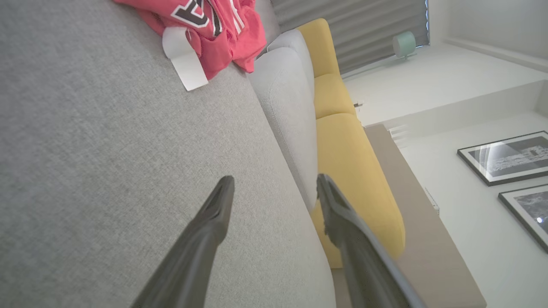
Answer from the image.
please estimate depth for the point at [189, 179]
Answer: 0.184m or so.
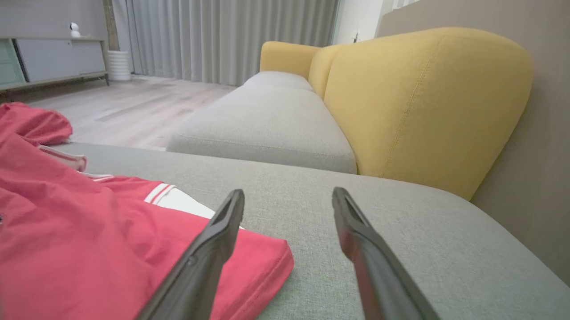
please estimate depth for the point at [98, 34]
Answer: 2.615m or so.
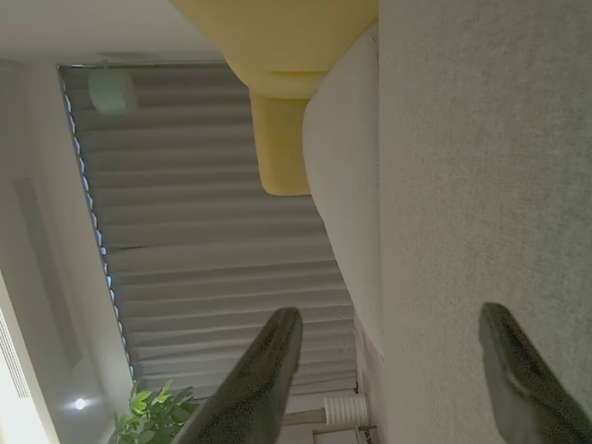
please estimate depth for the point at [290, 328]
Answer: 0.099m or so.
